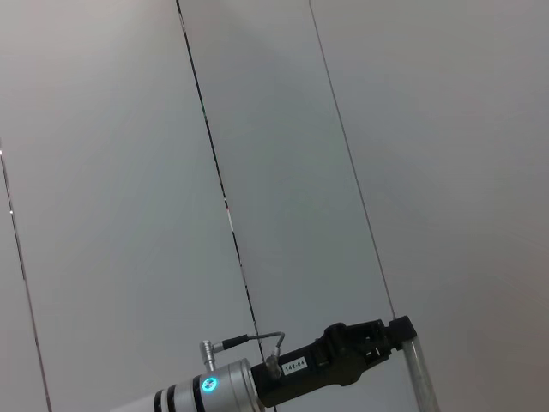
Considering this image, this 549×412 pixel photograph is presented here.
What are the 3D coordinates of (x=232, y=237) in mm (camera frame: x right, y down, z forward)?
(-102, 63, 1092)

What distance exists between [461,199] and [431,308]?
15.6cm

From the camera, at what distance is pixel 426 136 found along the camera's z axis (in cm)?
66.6

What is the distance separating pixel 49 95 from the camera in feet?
3.195

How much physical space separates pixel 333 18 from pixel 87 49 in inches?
20.71

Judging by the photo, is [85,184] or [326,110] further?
[85,184]

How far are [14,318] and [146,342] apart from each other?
8.75 inches

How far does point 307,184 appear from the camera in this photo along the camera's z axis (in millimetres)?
875

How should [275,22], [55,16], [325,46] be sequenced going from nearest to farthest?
[325,46]
[275,22]
[55,16]

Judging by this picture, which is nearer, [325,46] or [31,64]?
[325,46]

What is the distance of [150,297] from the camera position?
974mm

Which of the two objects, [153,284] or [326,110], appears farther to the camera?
[153,284]

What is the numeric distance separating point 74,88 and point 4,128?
0.148 m

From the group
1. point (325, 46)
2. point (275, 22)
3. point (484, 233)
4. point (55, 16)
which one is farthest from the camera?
point (55, 16)

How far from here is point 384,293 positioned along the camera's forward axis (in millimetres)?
758

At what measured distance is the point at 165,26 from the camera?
114.3 centimetres

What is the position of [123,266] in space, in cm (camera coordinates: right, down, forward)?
(-28.9, 10.9, 96.3)

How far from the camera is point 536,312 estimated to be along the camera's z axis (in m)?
0.574

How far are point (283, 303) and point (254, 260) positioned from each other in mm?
116

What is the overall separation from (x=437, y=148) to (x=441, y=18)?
0.156m

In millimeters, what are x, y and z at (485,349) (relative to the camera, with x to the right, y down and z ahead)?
(247, 172, 633)

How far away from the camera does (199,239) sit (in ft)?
3.457

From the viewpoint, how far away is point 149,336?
37.62 inches
